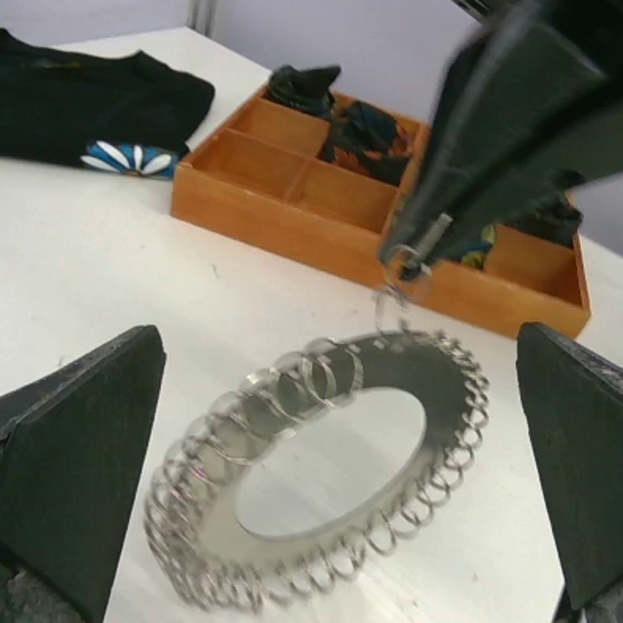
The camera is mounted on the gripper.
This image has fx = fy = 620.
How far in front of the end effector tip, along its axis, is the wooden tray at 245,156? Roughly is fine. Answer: Approx. 35cm.
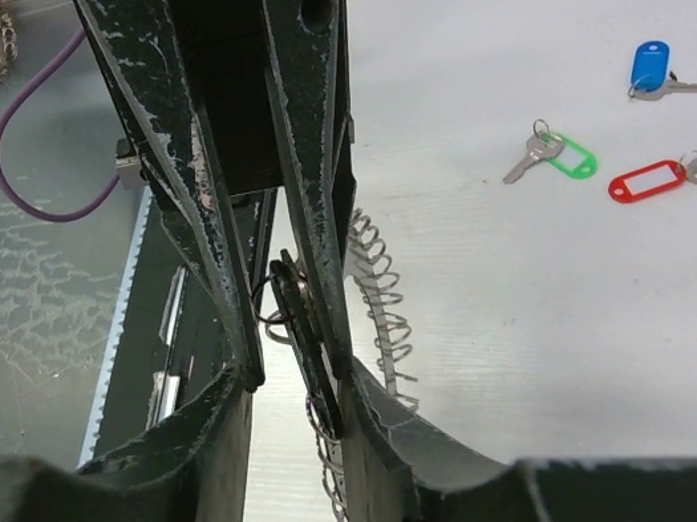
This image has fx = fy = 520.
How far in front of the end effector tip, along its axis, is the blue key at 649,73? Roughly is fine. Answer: Approx. 30cm.
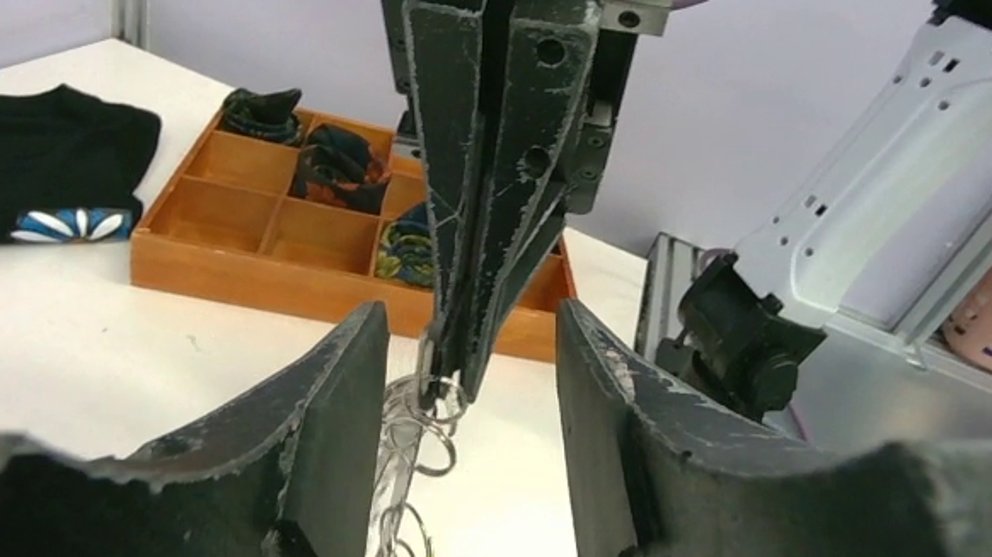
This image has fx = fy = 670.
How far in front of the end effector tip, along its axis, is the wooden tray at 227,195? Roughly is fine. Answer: Approx. 29cm.
